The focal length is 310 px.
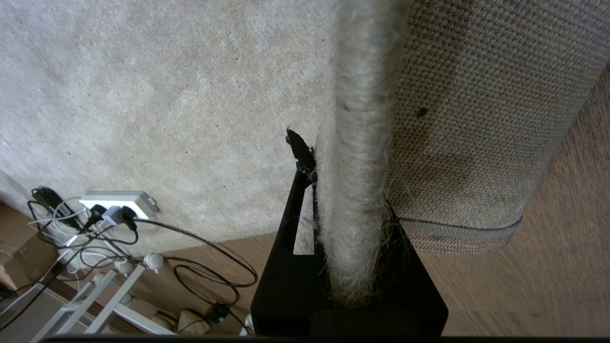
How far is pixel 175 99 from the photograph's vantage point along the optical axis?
45.6cm

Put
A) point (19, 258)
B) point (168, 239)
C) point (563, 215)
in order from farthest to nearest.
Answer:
1. point (19, 258)
2. point (168, 239)
3. point (563, 215)

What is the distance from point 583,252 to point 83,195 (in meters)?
1.03

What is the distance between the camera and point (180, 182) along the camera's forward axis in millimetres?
610

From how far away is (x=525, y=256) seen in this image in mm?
435

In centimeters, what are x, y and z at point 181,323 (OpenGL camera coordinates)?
(-50.9, -59.2, -126.4)

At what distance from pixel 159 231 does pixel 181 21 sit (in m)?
0.60

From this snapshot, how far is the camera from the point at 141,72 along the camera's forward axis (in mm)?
442

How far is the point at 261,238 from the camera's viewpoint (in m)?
0.66

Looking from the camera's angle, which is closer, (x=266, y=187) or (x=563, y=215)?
(x=563, y=215)

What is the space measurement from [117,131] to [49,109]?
0.518 ft

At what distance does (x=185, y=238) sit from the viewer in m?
0.79

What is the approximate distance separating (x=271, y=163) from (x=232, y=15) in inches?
8.40

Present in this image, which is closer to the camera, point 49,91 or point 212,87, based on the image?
point 212,87

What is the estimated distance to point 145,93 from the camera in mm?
468

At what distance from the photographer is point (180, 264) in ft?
3.07

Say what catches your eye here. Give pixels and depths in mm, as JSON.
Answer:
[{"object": "white power strip", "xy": [119, 203], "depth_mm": 692}]

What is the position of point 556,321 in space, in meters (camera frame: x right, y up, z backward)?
(0.420, -0.242, -0.523)
